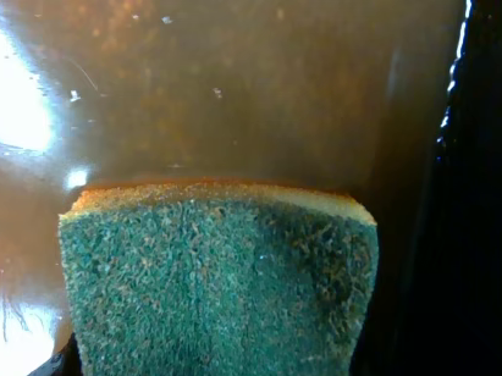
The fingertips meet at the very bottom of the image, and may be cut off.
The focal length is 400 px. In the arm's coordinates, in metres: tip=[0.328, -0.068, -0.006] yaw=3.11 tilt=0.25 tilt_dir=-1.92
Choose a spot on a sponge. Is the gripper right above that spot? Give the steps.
Sponge: at (219, 319)
Spot straight below the gripper: (216, 360)
Gap right in the image ≈ 0.000 m
Gap up in the image ≈ 0.015 m
Image right, in the arm's axes = (cos(yaw), sin(yaw)) = (cos(3.11), sin(3.11)) = (-1.000, 0.032)
Image up, in the arm's axes = (-sin(yaw), cos(yaw)) = (-0.032, -1.000)
Move = gap right * image right + gap up * image up = 0.000 * (-1.000, 0.032) + 0.015 * (-0.032, -1.000) = (0.000, -0.015) m
Target = tip + move = (0.328, -0.068) + (0.000, -0.015) = (0.328, -0.083) m
Length of the move = sqrt(0.000^2 + (-0.015)^2) = 0.015 m
Lined up (within 0.02 m)? 0.015 < 0.02, so yes
